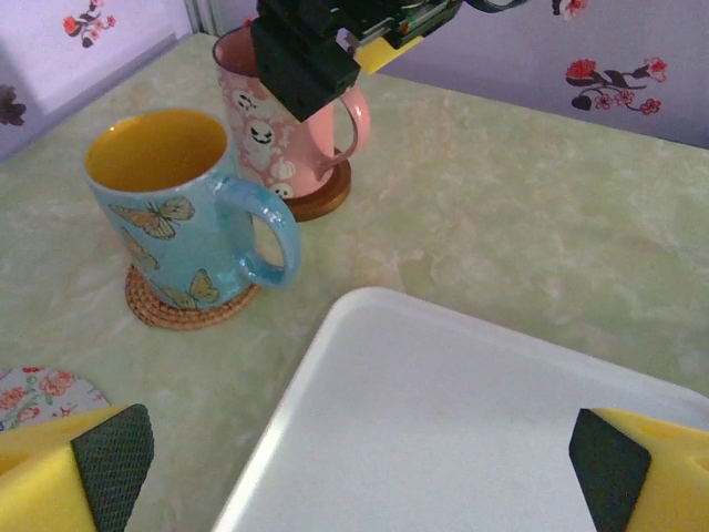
Q1. How far ahead of your fingertips is the round wooden coaster at 329,198, counting only the way the gripper faces? Use a full sentence.
A1. The fingertips would draw level with the round wooden coaster at 329,198 after a forward move of 29.6 centimetres.

Q2. hmm, the pink cup at 283,145... left of my hand or right? Use a full sentence.
A2. Relative to the end effector, the pink cup at 283,145 falls on the left.

Q3. Identify whether the white tray at 465,421 is left or right of the gripper in the image. Use a full sentence.
A3. To line up with the white tray at 465,421, the gripper must shift right.

Q4. I need to center on the round wooden coaster at 329,198. Shift left or right? Use a full sentence.
A4. To bring the tool in line with the round wooden coaster at 329,198, nudge it left.

Q5. How far from the camera would you say the blue butterfly cup at 167,222 is? Use a full sentence.
A5. From the lens, the blue butterfly cup at 167,222 is about 24.2 centimetres away.

Q6. Side offset from my fingertips to the woven coaster at 183,316? Use a full sentence.
A6. The horizontal offset in the image from the tool tip to the woven coaster at 183,316 is 12.9 centimetres to the left.

Q7. The floral coaster at 44,392 on the left side of the tool? (yes/no)
A7. yes

Q8. Where does the blue butterfly cup at 167,222 sit laterally compared with the fingertips? Use a full sentence.
A8. The left/right displacement of the blue butterfly cup at 167,222 relative to the tool tip is 10.8 centimetres to the left.

